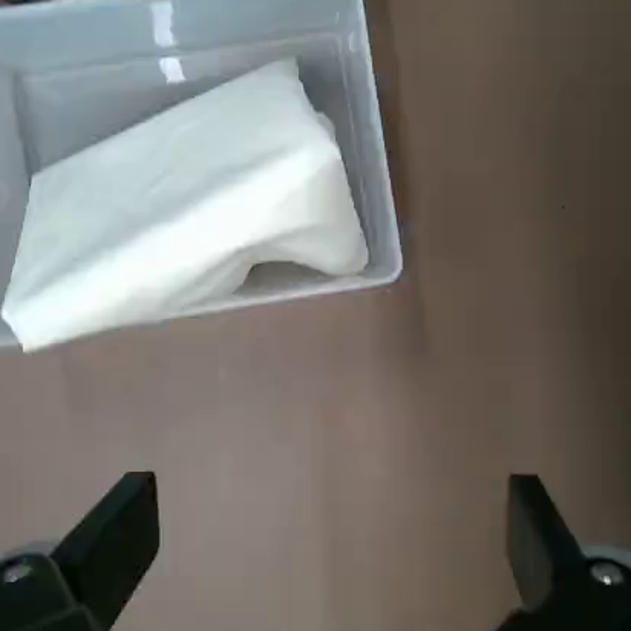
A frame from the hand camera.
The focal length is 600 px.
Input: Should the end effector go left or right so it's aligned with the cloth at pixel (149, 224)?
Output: left
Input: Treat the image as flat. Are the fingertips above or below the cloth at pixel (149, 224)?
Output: below
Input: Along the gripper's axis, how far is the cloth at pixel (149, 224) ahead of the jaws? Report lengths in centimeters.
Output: 24.9
